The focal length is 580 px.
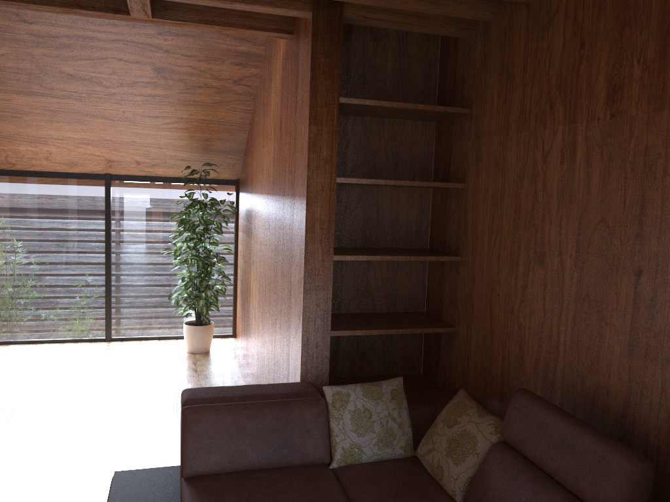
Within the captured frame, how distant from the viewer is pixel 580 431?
1833 millimetres

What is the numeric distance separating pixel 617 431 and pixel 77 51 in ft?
12.8

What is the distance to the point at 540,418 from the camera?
2009 millimetres

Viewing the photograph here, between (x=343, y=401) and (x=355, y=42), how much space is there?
6.26 ft

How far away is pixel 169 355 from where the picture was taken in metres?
5.04

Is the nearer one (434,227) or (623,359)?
(623,359)

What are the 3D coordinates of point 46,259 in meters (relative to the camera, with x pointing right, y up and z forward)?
(-2.68, -0.04, 5.23)

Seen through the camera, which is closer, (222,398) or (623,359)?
(623,359)

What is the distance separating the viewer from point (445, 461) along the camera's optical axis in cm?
230

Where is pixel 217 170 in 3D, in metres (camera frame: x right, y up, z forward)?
(-1.19, 0.78, 5.42)

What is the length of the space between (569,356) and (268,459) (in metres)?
1.27

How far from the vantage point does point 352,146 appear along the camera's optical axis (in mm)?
3227

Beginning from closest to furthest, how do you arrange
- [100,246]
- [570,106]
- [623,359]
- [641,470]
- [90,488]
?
1. [641,470]
2. [623,359]
3. [570,106]
4. [90,488]
5. [100,246]

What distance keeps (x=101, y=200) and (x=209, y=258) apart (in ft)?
3.84

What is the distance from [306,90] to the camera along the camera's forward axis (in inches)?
109

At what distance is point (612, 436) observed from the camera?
1.98m

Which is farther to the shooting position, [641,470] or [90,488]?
[90,488]

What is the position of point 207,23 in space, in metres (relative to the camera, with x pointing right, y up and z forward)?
(-0.70, 1.18, 2.96)

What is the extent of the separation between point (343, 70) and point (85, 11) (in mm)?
1310

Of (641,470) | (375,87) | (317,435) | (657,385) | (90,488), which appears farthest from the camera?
(375,87)

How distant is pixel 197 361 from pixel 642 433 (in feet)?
12.4

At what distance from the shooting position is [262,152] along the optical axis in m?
4.17

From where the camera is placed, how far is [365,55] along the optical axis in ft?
10.5
